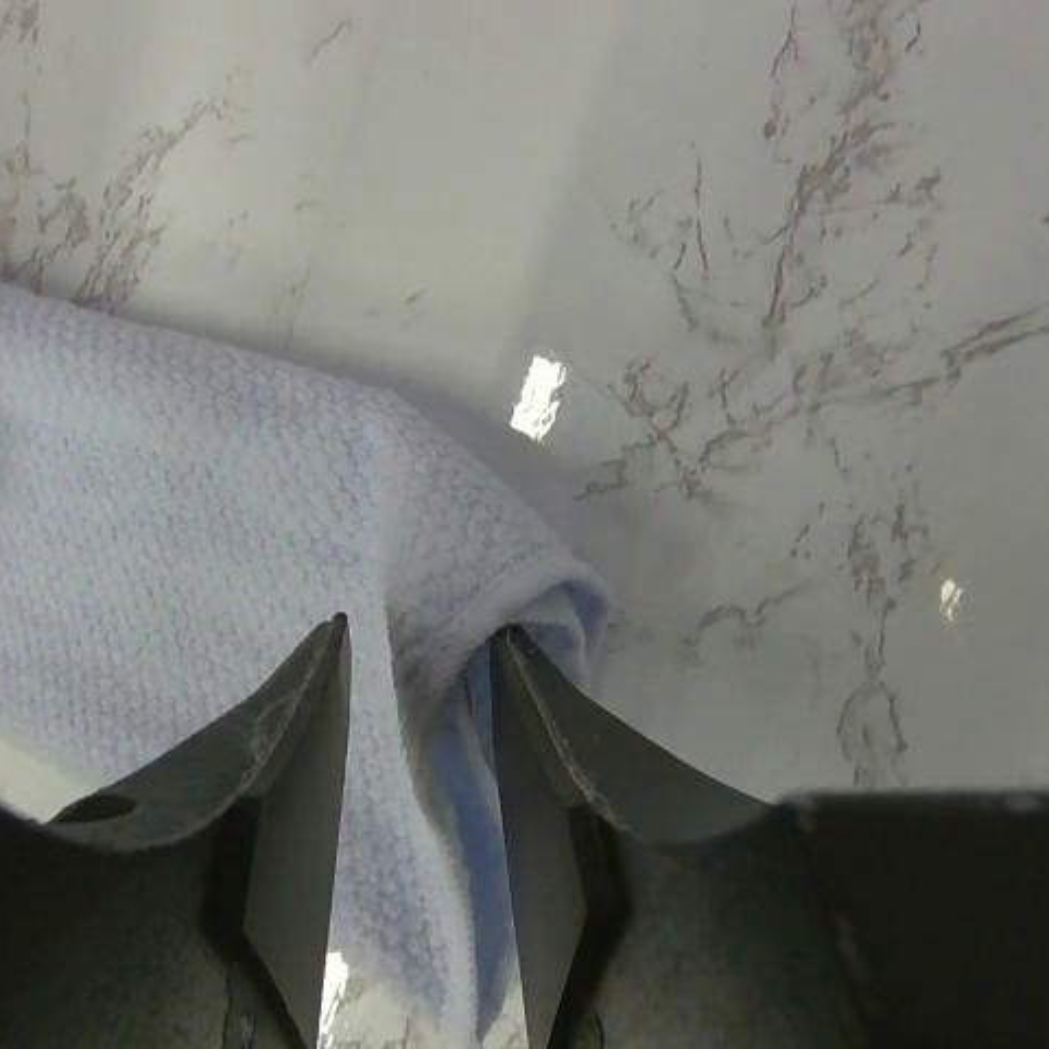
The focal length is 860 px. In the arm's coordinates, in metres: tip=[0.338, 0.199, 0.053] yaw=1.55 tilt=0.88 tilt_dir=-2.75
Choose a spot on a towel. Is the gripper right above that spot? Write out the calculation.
Towel: at (95, 514)
Where the gripper would land: (442, 635)
Error right in the image ≈ -0.102 m
Error up in the image ≈ 0.019 m
Image right, in the arm's axes = (cos(yaw), sin(yaw)) = (cos(1.55), sin(1.55)) = (0.021, 1.000)
Image up, in the arm's axes = (-sin(yaw), cos(yaw)) = (-1.000, 0.021)
Move = error right × image right + error up × image up = -0.102 × (0.021, 1.000) + 0.019 × (-1.000, 0.021) = (-0.021, -0.102) m
Target = tip + move = (0.338, 0.199) + (-0.021, -0.102) = (0.317, 0.097) m
Length of the move = √((-0.021)² + (-0.102)²) = 0.104 m
Lined up (within 0.02 m)? 0.104 ≥ 0.02, so no
